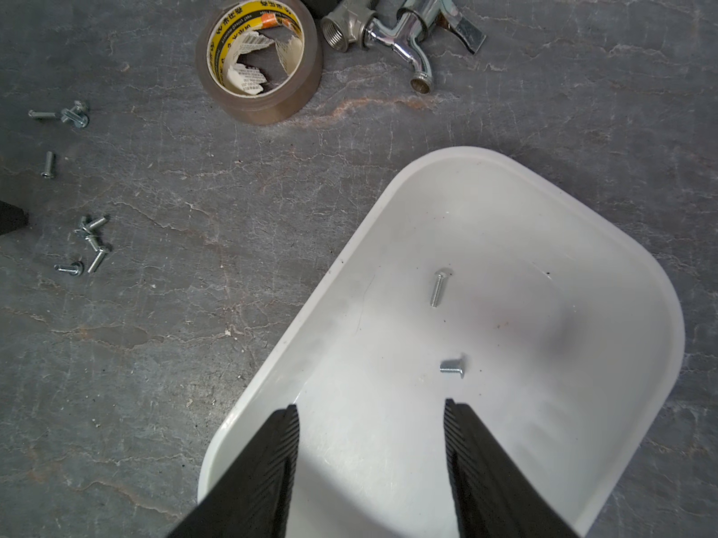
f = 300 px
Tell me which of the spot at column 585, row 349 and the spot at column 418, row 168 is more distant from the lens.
The spot at column 585, row 349.
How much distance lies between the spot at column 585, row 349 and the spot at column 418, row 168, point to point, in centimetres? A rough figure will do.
Approximately 15 cm.
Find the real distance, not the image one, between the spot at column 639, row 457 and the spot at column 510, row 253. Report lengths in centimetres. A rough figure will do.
Approximately 15 cm.
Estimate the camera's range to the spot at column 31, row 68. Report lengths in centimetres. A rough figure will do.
Approximately 29 cm.
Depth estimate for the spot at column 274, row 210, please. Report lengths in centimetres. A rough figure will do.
Approximately 24 cm.
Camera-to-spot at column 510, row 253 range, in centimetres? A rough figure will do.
Approximately 21 cm.
